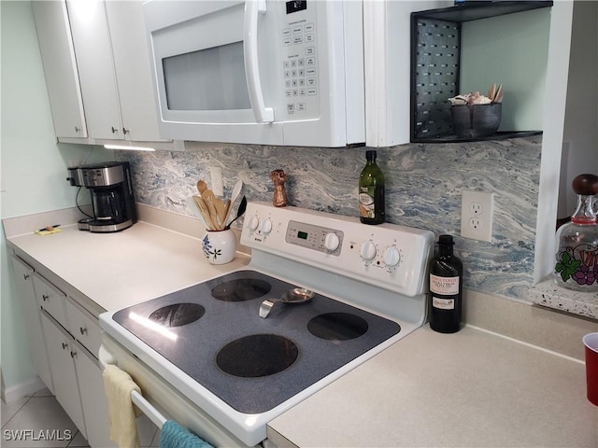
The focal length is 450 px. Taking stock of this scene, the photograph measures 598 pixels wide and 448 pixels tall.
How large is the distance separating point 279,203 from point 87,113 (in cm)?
113

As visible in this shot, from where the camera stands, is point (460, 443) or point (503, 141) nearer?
point (460, 443)

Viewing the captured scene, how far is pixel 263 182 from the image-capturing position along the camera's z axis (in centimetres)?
169

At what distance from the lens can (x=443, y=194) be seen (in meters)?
1.16

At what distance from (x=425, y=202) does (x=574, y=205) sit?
0.44 meters

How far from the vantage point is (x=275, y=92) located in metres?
1.02

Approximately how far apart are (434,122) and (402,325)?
52cm

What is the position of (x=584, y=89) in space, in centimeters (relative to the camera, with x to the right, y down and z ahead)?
(74, -35, 117)

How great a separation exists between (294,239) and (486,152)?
62cm

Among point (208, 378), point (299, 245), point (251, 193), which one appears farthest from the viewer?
point (251, 193)

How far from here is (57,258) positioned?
1.98 m

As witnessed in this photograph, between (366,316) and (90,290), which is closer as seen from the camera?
(366,316)

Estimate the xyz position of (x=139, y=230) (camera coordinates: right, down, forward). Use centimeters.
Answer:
(-84, 3, 238)

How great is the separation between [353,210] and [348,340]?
0.42 m

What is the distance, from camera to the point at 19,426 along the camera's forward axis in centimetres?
238

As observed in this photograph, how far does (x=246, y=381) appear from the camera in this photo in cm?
96

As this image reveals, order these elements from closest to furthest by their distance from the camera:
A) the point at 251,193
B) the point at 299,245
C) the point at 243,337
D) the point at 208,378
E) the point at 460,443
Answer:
1. the point at 460,443
2. the point at 208,378
3. the point at 243,337
4. the point at 299,245
5. the point at 251,193

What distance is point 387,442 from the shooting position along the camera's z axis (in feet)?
2.53

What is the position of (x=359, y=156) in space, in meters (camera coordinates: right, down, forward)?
(0.17, -0.20, 1.32)

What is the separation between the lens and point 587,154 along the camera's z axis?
1244 mm

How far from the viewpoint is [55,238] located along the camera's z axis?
7.58 feet

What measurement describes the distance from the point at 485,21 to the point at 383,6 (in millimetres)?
283

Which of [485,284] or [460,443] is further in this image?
[485,284]
